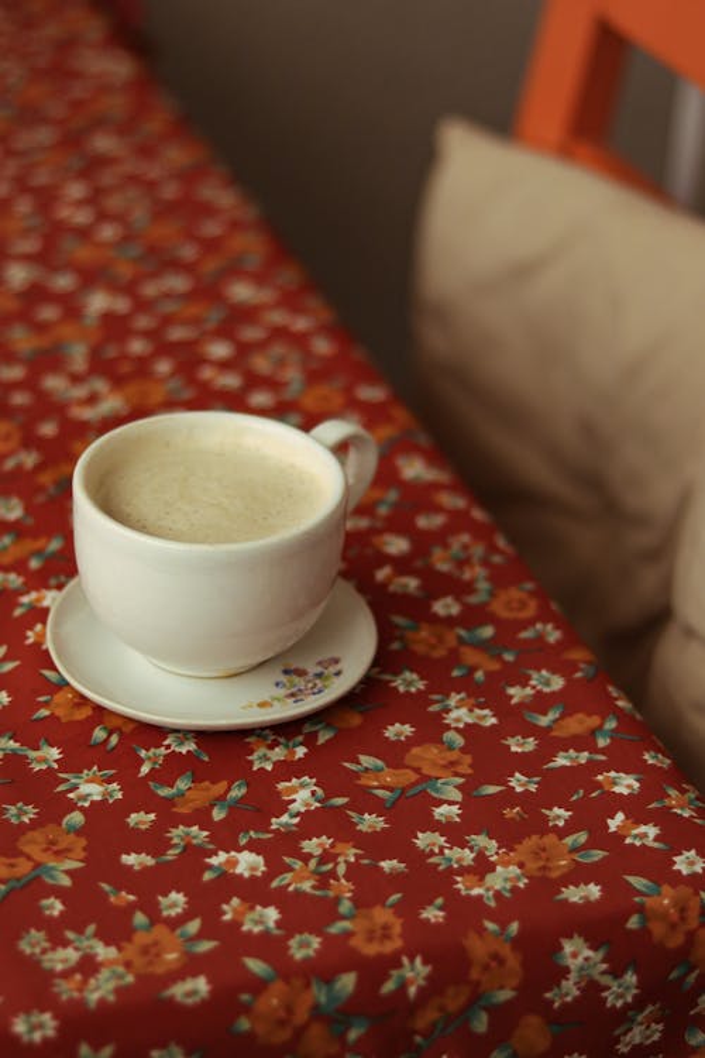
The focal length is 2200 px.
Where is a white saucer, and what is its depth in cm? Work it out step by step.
Position in the image: (216, 696)
Edges: (58, 667), (365, 670)
Span in the image = √((365 - 58)² + (670 - 667)²) = 307 px
Actual span ≈ 12.8 cm
Depth = focal length × actual span / span in the image = 2200 × 12.8 / 307 = 91.7 cm
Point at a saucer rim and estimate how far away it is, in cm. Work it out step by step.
Position in the image: (233, 680)
Edges: (58, 669), (368, 669)
Span in the image = 368 - 58 = 310 px
Actual span ≈ 13.0 cm
Depth = focal length × actual span / span in the image = 2200 × 13.0 / 310 = 92.3 cm
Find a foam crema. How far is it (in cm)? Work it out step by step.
Position in the image: (213, 488)
Edges: (97, 485), (329, 491)
Span in the image = √((329 - 97)² + (491 - 485)²) = 232 px
Actual span ≈ 9.7 cm
Depth = focal length × actual span / span in the image = 2200 × 9.7 / 232 = 92.0 cm
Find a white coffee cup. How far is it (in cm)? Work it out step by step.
Position in the image: (217, 569)
Edges: (82, 586), (375, 467)
Span in the image = √((375 - 82)² + (586 - 467)²) = 316 px
Actual span ≈ 12.8 cm
Depth = focal length × actual span / span in the image = 2200 × 12.8 / 316 = 89.1 cm
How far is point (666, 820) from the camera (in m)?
0.878
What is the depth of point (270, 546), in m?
0.861
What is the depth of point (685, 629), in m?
1.118
